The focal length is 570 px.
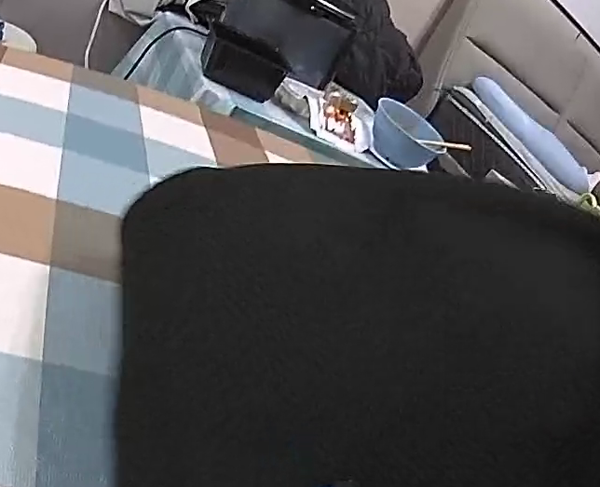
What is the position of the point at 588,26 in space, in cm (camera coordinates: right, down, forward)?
(193.2, -142.6, 317.0)

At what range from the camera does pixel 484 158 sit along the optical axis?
235.5cm

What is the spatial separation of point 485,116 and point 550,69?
1.008 metres

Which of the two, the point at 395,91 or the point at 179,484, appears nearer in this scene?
the point at 179,484

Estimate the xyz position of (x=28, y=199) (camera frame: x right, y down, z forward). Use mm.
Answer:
(-154, -29, 302)

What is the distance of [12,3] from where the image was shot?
4.192ft

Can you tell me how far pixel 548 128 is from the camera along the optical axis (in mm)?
3295

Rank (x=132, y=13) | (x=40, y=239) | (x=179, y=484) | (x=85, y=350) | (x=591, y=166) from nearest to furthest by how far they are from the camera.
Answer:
(x=179, y=484) → (x=85, y=350) → (x=40, y=239) → (x=132, y=13) → (x=591, y=166)

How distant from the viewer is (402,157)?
1199 mm

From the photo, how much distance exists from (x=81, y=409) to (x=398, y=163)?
1.071 m

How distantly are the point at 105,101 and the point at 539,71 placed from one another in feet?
10.584

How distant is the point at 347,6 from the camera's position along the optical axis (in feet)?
5.515

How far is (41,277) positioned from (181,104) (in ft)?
1.092

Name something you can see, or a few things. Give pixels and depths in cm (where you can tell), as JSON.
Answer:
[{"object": "blue bowl", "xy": [408, 135], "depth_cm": 116.9}, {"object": "black knit garment", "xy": [399, 424]}]

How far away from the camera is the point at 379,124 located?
1.197 m

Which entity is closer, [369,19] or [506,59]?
[369,19]

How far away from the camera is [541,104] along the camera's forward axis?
3192 millimetres

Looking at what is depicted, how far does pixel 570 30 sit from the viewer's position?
10.023 ft
